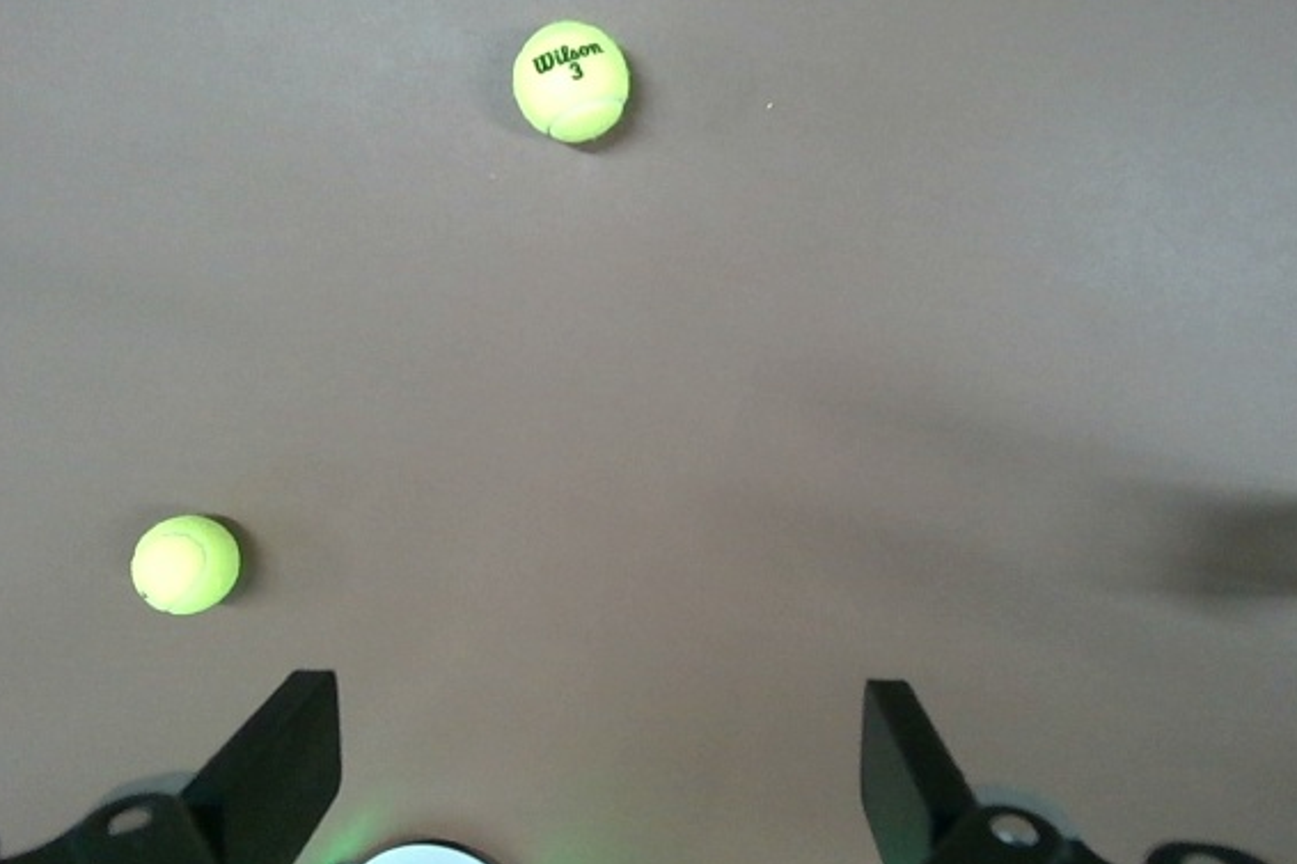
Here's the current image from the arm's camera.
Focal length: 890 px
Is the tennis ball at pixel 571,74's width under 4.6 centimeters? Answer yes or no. No.
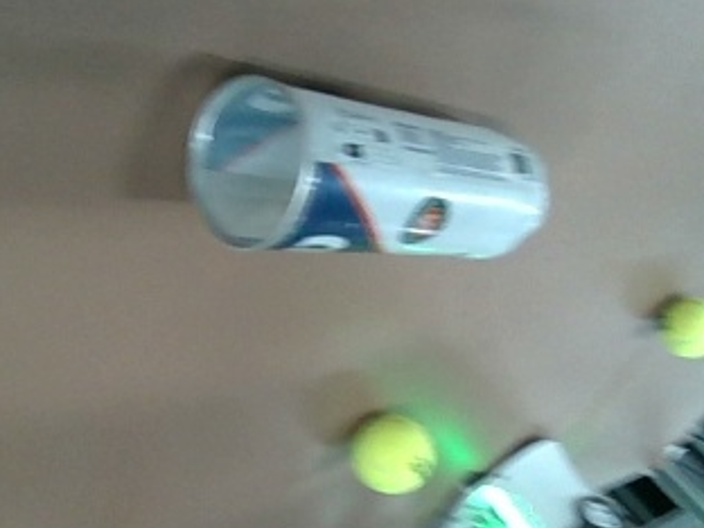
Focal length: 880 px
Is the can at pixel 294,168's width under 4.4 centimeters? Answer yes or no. No.
